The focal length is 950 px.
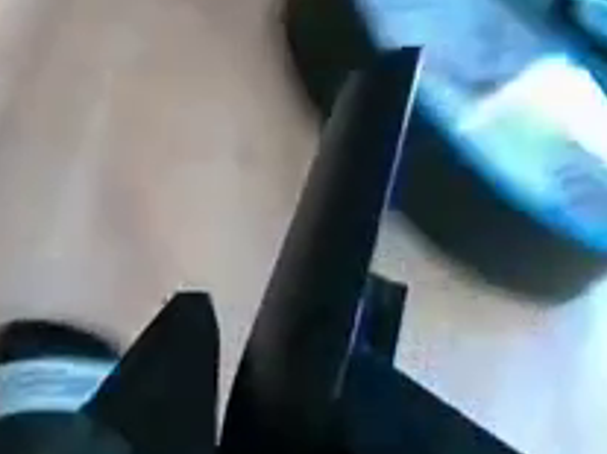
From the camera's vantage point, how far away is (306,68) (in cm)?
40.7

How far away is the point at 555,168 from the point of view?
0.450 metres

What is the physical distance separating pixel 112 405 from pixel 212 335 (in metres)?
0.020

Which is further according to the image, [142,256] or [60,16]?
[60,16]

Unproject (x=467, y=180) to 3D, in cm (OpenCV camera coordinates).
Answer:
(6.2, -1.9, 38.2)

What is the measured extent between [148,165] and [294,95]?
0.109 meters

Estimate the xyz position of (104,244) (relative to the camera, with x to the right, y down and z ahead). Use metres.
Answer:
(-0.059, 0.005, 0.276)

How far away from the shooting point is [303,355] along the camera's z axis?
0.087m

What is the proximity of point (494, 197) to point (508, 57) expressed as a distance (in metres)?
0.126

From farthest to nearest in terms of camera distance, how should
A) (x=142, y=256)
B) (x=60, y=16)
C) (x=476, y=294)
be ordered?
(x=476, y=294), (x=60, y=16), (x=142, y=256)

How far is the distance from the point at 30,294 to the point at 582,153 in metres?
0.310

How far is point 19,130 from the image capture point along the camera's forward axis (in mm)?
279

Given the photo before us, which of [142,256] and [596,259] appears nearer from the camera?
[142,256]

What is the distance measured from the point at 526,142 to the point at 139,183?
20.8 cm

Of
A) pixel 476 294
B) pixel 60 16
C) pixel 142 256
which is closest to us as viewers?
pixel 142 256

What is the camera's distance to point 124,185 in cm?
29.7

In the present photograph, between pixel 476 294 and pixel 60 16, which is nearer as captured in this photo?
pixel 60 16

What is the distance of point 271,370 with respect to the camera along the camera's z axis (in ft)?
0.287

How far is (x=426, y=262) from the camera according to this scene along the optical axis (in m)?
0.396

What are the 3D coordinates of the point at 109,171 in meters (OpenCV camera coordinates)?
(-0.061, -0.018, 0.296)

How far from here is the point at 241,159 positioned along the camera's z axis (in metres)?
0.349

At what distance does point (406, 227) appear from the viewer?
400 mm

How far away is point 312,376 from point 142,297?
7.79 inches
